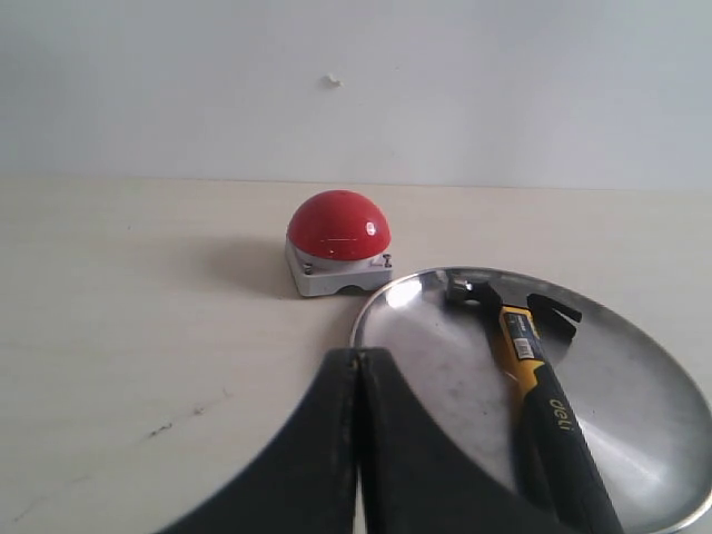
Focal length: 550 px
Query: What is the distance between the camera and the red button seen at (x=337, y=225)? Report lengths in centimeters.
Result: From the viewpoint of this photo, the red button seen at (x=337, y=225) is 46.1 centimeters away.
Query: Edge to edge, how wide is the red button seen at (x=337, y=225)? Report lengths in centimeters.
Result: The span of the red button seen at (x=337, y=225) from edge to edge is 8.6 centimeters.
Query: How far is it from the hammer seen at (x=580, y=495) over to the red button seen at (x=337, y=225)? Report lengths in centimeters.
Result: A string stretched from the hammer seen at (x=580, y=495) to the red button seen at (x=337, y=225) would measure 26.2 centimeters.
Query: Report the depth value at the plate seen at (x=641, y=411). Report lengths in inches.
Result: The plate seen at (x=641, y=411) has a depth from the camera of 15.5 inches.
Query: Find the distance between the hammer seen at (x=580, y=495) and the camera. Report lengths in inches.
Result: Seen from the camera, the hammer seen at (x=580, y=495) lies at a depth of 11.4 inches.
